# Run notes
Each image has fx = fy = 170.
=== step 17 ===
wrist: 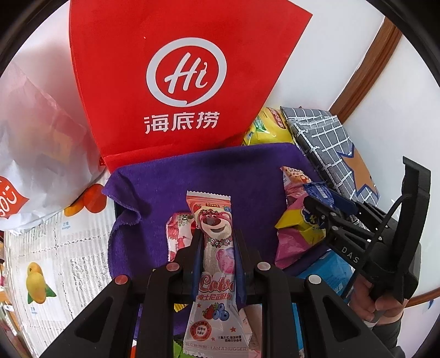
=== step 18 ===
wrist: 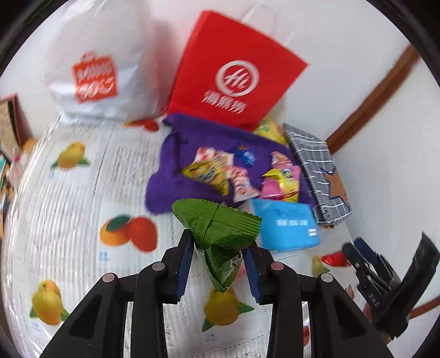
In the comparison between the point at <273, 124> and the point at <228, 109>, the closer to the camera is the point at <228, 109>.
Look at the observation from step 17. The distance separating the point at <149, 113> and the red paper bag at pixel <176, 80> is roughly 5 cm.
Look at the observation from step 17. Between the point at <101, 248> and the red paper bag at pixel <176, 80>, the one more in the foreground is the red paper bag at pixel <176, 80>.
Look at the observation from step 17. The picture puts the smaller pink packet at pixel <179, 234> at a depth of 19 cm.
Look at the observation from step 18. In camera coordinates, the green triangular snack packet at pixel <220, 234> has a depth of 10 cm.
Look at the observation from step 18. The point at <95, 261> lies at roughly 16 cm from the camera.
